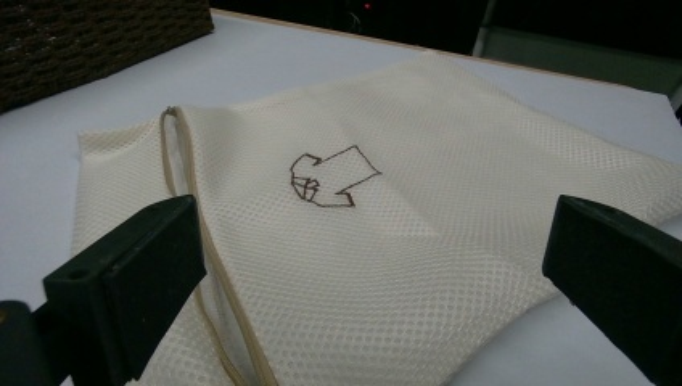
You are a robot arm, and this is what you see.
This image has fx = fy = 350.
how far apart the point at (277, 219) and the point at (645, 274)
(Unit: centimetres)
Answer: About 18.0 centimetres.
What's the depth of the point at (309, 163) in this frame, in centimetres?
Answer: That's 25.8 centimetres.
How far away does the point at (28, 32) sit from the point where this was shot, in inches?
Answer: The point at (28, 32) sits about 12.4 inches away.
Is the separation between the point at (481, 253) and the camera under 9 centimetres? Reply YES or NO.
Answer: NO.
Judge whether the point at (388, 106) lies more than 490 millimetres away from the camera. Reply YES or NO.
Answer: NO.
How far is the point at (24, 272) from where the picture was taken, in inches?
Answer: The point at (24, 272) sits about 7.6 inches away.
